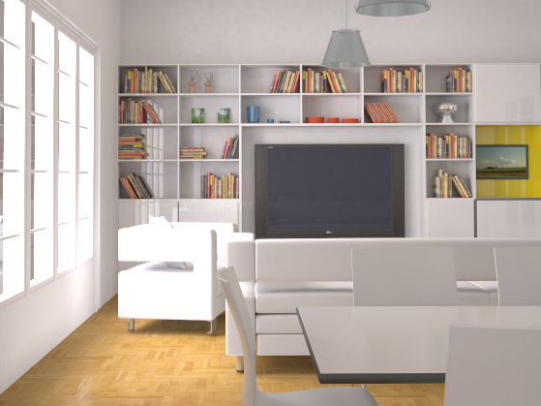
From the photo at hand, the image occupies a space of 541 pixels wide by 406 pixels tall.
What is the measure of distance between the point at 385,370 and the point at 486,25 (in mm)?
7959

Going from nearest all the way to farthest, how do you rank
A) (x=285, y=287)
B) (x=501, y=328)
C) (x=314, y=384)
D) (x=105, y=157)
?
1. (x=501, y=328)
2. (x=314, y=384)
3. (x=285, y=287)
4. (x=105, y=157)

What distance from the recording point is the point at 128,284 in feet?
22.6

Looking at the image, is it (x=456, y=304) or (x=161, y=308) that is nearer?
(x=456, y=304)

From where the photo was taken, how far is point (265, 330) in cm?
551

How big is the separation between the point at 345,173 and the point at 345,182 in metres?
0.10

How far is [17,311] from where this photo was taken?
538 centimetres

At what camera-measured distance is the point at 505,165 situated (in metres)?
9.63

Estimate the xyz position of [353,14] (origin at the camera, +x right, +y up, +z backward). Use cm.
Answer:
(94, 214, -963)

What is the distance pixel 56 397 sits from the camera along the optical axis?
4960mm

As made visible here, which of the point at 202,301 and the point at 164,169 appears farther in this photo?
the point at 164,169

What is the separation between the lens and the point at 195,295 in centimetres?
682

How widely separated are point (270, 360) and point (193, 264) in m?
1.73

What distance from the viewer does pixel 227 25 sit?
31.5ft

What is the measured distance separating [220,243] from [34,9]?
285cm

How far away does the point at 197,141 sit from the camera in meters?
9.55

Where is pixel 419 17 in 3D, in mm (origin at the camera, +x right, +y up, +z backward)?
(1690, 2096, -9654)

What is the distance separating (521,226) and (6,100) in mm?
6049

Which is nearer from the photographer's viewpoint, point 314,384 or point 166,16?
point 314,384

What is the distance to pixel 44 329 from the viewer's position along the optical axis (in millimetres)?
6068

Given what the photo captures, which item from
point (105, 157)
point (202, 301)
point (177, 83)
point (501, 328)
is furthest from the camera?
point (177, 83)

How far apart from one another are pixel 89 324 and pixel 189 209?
2.22 metres

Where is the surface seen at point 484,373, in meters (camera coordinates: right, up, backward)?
(0.48, -0.38, -1.98)
